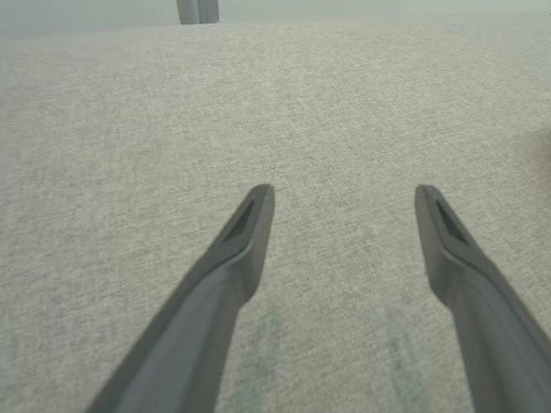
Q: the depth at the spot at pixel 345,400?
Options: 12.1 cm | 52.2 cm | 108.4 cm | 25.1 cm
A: 12.1 cm
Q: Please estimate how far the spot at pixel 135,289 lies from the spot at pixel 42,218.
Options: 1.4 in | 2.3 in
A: 2.3 in
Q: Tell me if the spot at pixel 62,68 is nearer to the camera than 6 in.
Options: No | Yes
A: No
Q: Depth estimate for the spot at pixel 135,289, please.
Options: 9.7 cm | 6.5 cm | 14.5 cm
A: 14.5 cm
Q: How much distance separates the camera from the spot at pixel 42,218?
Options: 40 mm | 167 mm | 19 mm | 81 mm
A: 167 mm
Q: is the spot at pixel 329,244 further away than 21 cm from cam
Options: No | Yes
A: No
